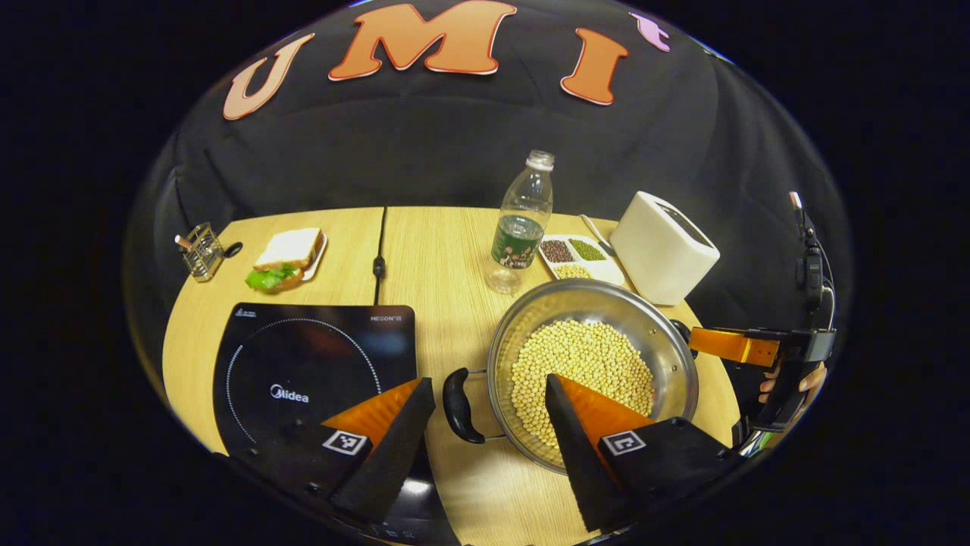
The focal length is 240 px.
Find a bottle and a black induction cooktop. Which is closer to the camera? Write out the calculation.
Bottle: at (527, 203), depth ≈ 25.5 cm
Black induction cooktop: at (311, 357), depth ≈ 18.2 cm
Depths: 18.2 < 25.5
Answer: black induction cooktop
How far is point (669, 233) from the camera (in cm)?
29.9
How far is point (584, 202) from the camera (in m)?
0.560
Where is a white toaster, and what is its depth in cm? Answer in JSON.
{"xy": [668, 255], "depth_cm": 30.5}
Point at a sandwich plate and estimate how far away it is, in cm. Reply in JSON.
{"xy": [311, 270], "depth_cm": 31.6}
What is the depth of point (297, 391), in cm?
15.0
